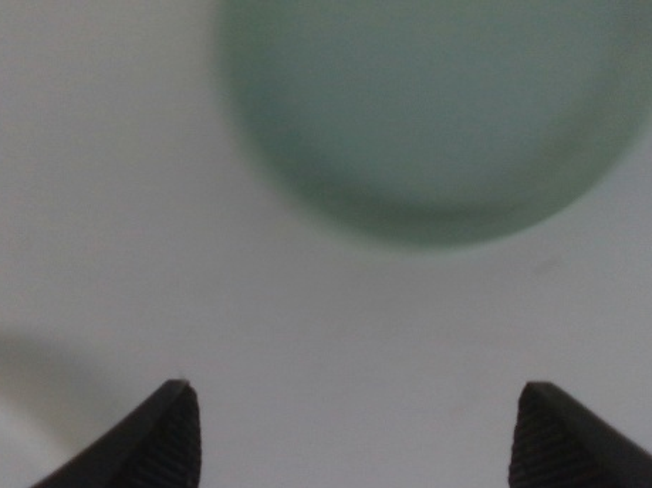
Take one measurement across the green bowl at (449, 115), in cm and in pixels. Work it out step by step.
Actual size ≈ 17.8 cm
Edge pixels: (237, 124), (642, 124)
Size in the image = 642 − 237 = 405 px
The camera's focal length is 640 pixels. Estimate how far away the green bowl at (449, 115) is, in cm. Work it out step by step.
Depth = focal length × actual size / size in the image = 640 × 17.8 / 405 = 28.1 cm
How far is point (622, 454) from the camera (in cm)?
8.9
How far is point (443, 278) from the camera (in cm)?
27.8
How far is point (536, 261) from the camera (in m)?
0.277
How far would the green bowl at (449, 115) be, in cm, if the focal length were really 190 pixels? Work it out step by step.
Depth = focal length × actual size / size in the image = 190 × 17.8 / 405 = 8.4 cm
